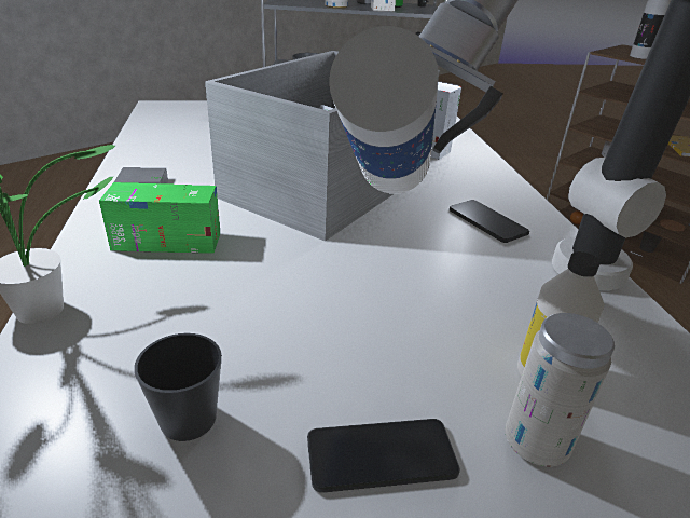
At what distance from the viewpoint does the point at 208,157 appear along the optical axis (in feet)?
3.850

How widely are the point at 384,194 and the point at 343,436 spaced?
0.578 meters

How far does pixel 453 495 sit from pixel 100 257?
2.042 feet

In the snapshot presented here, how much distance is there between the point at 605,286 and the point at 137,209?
72.4cm

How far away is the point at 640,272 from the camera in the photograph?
2.096 metres

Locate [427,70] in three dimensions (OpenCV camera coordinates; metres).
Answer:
(0.066, -0.150, 0.413)

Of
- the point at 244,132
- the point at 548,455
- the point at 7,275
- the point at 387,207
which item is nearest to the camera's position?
the point at 548,455

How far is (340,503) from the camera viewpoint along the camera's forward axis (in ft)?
1.596

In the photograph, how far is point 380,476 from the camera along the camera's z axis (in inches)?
19.80

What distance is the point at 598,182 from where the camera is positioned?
2.476ft

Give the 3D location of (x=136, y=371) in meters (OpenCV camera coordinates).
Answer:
(-0.201, 0.108, 0.499)

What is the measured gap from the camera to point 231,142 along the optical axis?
35.95 inches

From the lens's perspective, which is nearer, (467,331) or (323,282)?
(467,331)

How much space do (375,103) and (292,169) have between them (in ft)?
1.496

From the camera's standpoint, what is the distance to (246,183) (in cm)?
93.7

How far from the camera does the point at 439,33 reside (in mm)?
561

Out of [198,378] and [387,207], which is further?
[387,207]
